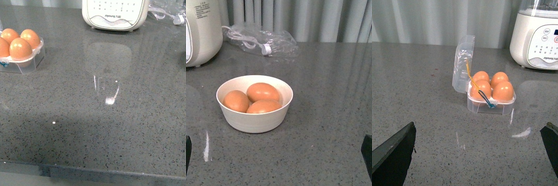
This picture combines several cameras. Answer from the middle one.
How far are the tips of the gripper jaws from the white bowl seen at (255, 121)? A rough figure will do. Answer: 7 inches
